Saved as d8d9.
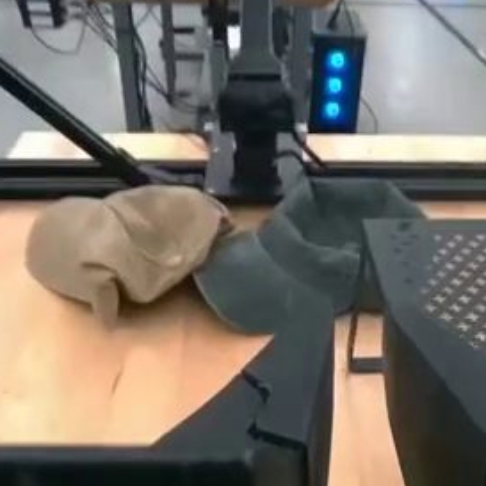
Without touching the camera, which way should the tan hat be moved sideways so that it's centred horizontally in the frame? Right
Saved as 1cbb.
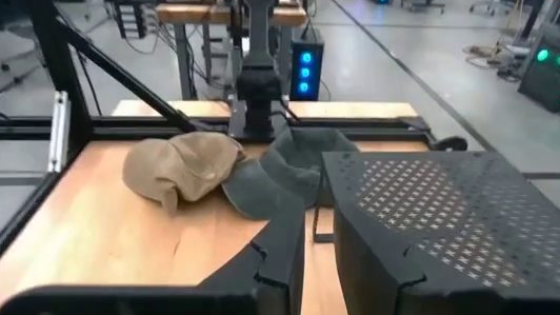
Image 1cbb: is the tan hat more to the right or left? Left
